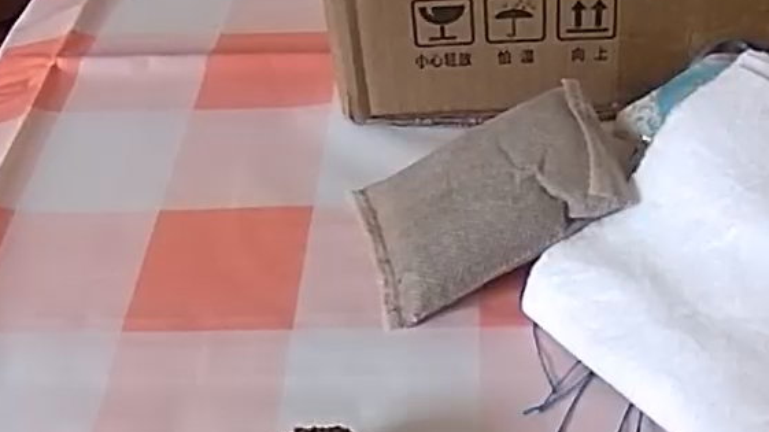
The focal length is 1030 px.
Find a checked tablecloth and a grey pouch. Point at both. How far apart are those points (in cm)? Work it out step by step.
Checked tablecloth: pixel (189, 288), depth ≈ 31.8 cm
Grey pouch: pixel (484, 213), depth ≈ 30.6 cm
Difference in the image plane ≈ 9.8 cm
Depth difference = 31.8 - 30.6 = 1.2 cm
Distance = √(difference in the image plane² + depth difference²) = √(9.8² + 1.2²) = 9.9 cm
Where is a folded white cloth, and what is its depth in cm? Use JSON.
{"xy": [758, 268], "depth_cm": 26.2}
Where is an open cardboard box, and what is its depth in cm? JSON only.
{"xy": [669, 14], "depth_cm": 33.8}
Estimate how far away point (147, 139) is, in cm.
36.8
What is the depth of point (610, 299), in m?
0.28
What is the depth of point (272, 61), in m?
0.40
